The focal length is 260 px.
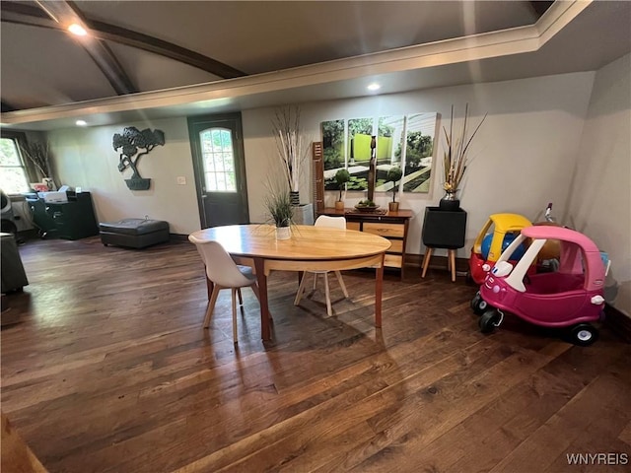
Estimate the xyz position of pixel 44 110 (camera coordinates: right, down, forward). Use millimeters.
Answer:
(-4462, -2072, 4348)

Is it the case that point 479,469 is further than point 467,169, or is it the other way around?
point 467,169

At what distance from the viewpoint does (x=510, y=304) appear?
2.06 m

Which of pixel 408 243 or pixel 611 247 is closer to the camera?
pixel 611 247

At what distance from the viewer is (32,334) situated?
226cm

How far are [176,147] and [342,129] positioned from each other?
3.10 meters

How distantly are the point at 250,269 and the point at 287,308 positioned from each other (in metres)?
0.60

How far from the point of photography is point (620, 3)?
153 cm

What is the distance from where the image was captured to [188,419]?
4.81 feet

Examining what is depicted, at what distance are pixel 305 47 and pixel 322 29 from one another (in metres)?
0.35

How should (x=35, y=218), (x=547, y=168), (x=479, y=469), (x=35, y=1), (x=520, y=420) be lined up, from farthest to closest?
(x=35, y=218) → (x=547, y=168) → (x=35, y=1) → (x=520, y=420) → (x=479, y=469)

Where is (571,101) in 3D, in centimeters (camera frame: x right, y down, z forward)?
(265, -140, 274)

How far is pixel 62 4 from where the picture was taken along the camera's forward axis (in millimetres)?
2191

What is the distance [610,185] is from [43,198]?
27.9 feet

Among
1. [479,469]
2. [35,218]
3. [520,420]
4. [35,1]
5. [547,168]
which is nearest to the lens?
[479,469]

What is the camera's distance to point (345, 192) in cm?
377

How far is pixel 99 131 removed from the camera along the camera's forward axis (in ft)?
17.2

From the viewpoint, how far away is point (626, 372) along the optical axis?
1.70m

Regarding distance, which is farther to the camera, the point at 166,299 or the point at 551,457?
the point at 166,299

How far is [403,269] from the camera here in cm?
321

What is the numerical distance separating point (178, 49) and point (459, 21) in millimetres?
2816

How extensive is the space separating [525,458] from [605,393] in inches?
32.1

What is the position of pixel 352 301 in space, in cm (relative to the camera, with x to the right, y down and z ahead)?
(38, 66, 271)
